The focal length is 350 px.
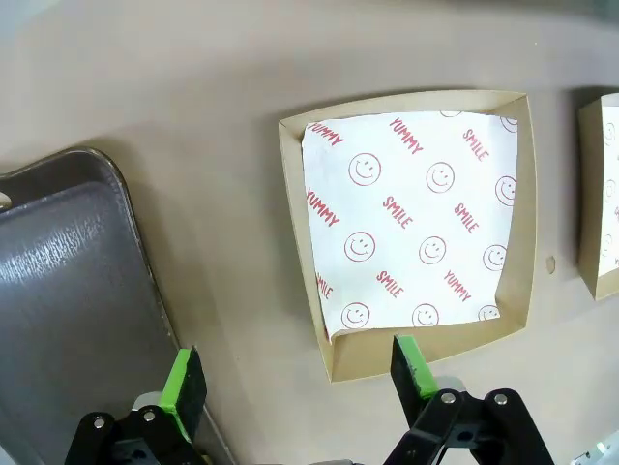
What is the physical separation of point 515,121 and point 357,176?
0.095 m

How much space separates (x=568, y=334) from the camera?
0.233 metres

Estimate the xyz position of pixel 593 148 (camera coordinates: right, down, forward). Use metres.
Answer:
(0.185, -0.058, 0.169)

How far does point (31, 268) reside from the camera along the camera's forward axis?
0.605ft

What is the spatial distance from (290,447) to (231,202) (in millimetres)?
192

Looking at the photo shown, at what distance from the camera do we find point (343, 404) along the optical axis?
0.752 ft

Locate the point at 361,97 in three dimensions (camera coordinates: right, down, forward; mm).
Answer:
(27, -73, 172)

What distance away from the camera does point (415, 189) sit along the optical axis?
0.188 meters

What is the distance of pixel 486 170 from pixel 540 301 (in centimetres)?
11.5

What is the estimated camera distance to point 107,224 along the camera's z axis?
18.0cm

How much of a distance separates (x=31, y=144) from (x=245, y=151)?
14.1cm

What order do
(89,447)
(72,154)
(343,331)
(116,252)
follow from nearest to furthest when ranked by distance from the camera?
(89,447), (72,154), (116,252), (343,331)

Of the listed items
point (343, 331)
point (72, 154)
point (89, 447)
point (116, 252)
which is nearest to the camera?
point (89, 447)

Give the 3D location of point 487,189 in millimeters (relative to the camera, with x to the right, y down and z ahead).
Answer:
(107, -28, 190)

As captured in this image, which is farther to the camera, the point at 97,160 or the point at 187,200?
the point at 187,200

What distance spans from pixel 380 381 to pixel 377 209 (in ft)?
0.395

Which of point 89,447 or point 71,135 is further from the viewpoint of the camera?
point 71,135

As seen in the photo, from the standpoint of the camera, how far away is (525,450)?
0.064 meters

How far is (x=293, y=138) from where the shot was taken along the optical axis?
171mm

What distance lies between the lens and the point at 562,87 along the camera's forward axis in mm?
174

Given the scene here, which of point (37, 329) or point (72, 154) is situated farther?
point (37, 329)

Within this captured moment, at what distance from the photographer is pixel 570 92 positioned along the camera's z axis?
175 mm

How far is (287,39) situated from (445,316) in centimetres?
19.0
